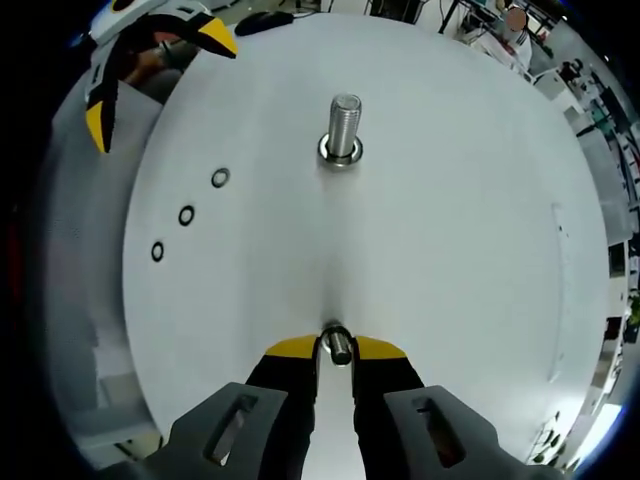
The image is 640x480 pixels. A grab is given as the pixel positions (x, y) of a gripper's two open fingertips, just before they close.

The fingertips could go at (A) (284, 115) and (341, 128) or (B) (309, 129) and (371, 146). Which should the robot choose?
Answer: B

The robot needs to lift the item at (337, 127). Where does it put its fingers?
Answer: [[313, 130], [370, 139]]

